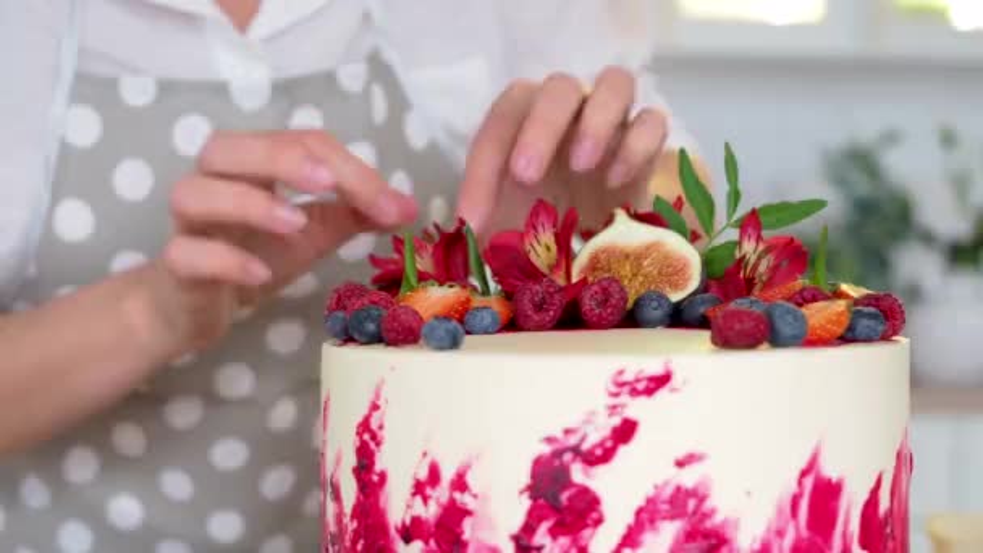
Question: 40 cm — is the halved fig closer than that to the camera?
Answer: No.

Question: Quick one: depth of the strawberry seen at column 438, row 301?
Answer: 66.6 cm.

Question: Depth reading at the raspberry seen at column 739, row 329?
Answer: 60.8 cm.

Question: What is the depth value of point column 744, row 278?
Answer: 69.7 cm.

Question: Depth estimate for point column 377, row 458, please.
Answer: 63.8 cm.

